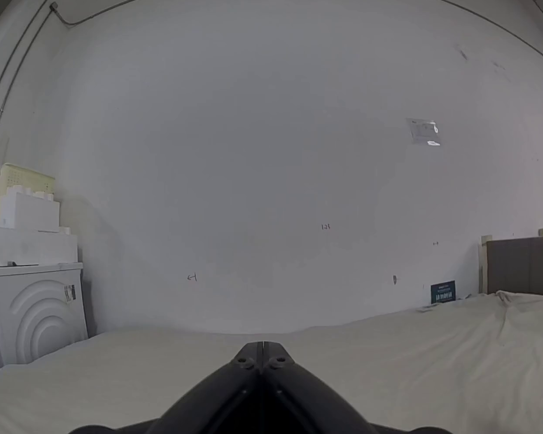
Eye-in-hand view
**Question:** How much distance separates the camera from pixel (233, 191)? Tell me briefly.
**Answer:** The depth of pixel (233, 191) is 1161 mm.

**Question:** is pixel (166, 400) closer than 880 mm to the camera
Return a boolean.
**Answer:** True

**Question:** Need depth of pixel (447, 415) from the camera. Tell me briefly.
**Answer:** The camera's distance to pixel (447, 415) comes out to 291 mm.

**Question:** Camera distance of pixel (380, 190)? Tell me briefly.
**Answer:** Measured from the camera, pixel (380, 190) is 1169 mm away.

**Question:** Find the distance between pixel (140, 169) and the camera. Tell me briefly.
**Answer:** The camera's distance to pixel (140, 169) comes out to 1181 mm.

